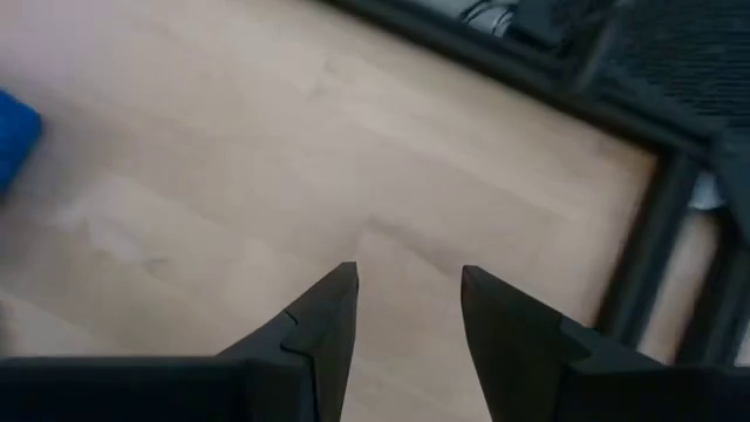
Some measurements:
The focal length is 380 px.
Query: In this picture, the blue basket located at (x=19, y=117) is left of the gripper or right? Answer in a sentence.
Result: To line up with the blue basket, the gripper must shift left.
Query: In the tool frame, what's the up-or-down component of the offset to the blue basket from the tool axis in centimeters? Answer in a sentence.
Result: In the wrist view, the vertical jog that puts the tool tip in line with the blue basket is 3.0 cm up.
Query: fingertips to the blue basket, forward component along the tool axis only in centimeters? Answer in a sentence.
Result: Moving straight along its axis, the tool tip reaches the level of the blue basket after 12.7 cm.
